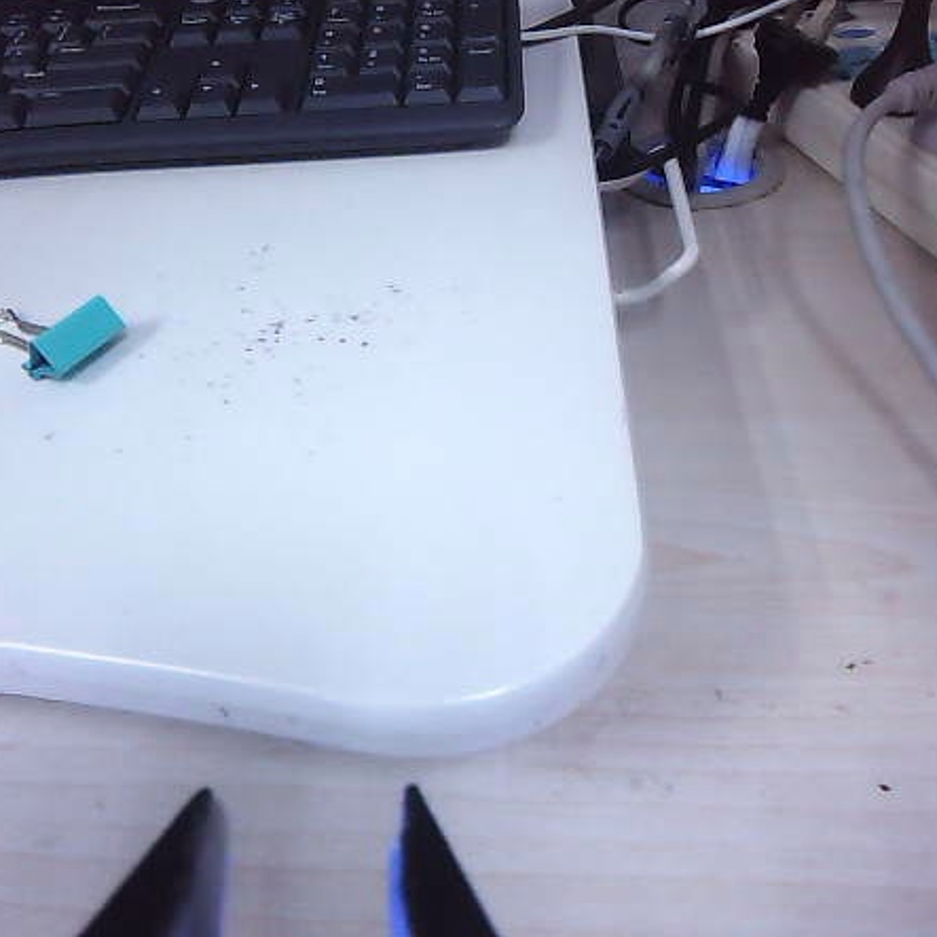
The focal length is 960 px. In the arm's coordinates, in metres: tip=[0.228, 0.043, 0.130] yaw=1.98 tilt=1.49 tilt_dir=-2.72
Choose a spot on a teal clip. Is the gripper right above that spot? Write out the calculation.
Teal clip: pixel (72, 337)
Going straight down, the gripper lands: below the picture
Gap right in the picture: about -0.091 m
Gap up in the picture: about 0.172 m
Picture right, in the arm's axes = (cos(yaw), sin(yaw)) = (cos(1.98), sin(1.98)) = (-0.398, 0.917)
Picture up, in the arm's axes = (-sin(yaw), cos(yaw)) = (-0.917, -0.398)
Move = gap right * picture right + gap up * picture up = -0.091 * (-0.398, 0.917) + 0.172 * (-0.917, -0.398) = (-0.122, -0.152) m
Goal = tip + move = (0.228, 0.043) + (-0.122, -0.152) = (0.106, -0.109) m
Distance to move = sqrt((-0.122)^2 + (-0.152)^2) = 0.195 m
Lined up (within 0.02 m)? 0.195 >= 0.02, so no
